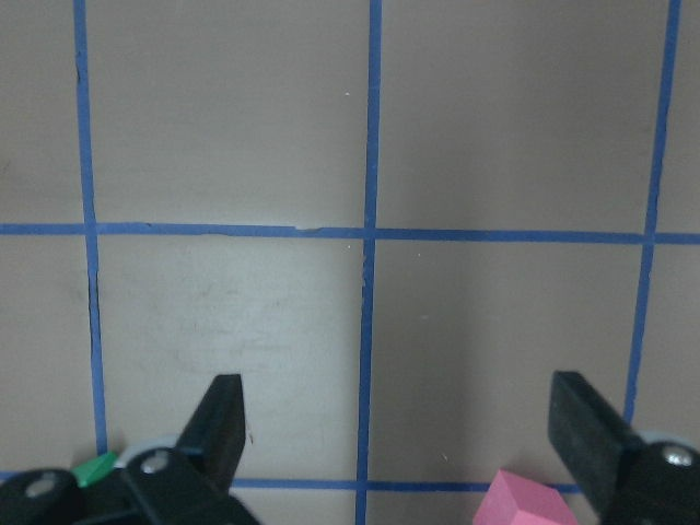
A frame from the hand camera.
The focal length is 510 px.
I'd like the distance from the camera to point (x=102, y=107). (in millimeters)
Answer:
423 mm from the camera.
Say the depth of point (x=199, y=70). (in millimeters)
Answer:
Approximately 418 mm.
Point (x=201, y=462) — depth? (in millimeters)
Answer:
109 mm, roughly.
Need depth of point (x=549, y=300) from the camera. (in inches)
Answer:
It's roughly 17.6 in from the lens.
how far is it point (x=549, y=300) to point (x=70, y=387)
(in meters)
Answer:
I'd say 0.436 m.
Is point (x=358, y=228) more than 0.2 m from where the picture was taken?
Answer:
yes
